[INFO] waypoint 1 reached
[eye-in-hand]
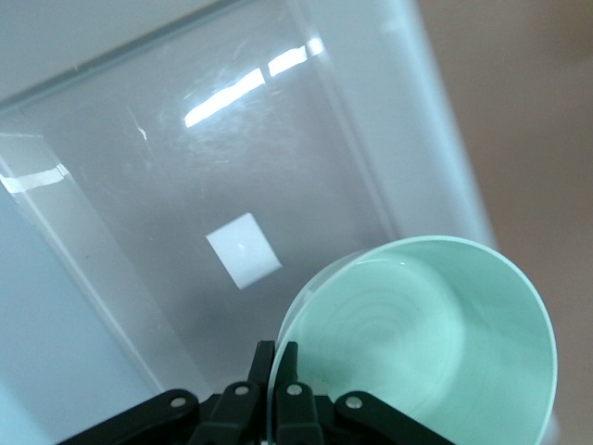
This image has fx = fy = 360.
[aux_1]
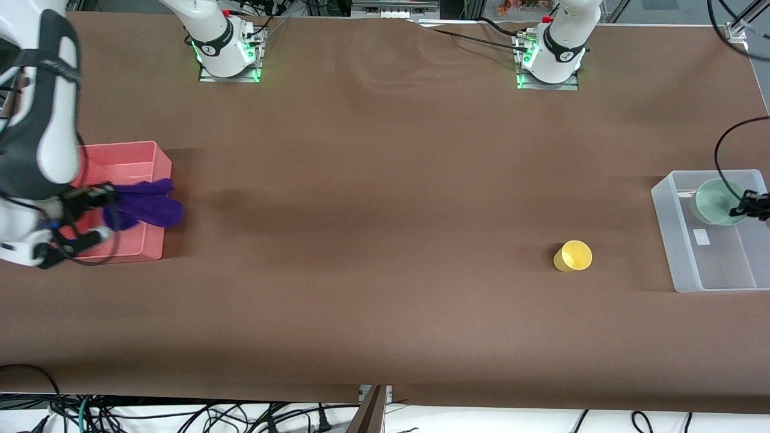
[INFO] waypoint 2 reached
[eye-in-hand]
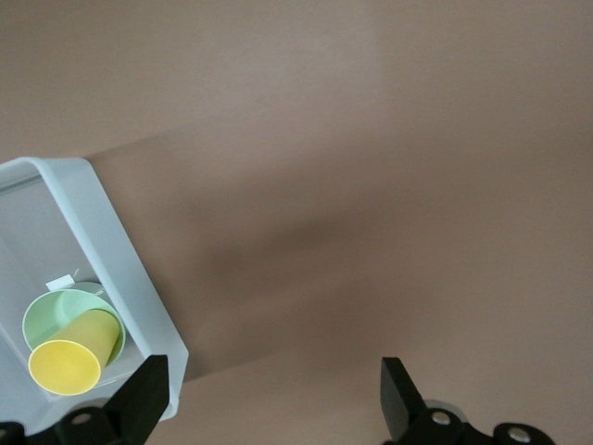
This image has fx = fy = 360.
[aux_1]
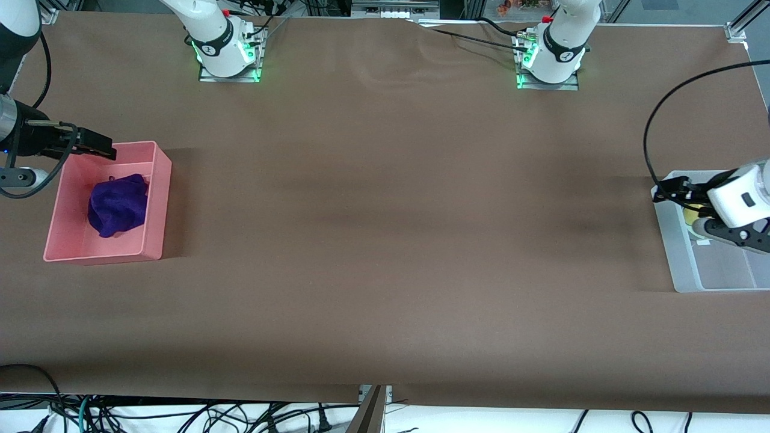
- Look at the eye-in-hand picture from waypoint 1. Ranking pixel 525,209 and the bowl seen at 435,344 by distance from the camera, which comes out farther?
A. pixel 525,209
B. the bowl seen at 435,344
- A
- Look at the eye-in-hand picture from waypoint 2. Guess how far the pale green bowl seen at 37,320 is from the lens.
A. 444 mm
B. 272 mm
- A
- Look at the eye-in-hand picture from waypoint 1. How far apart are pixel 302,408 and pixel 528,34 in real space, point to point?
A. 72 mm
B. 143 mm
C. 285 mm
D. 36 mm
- C
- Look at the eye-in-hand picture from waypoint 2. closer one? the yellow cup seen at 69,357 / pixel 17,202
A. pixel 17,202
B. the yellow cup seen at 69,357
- B
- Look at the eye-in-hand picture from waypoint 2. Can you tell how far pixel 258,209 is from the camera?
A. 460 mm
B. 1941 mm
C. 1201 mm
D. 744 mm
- A
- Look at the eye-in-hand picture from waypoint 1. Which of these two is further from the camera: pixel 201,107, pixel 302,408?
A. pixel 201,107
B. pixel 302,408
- A
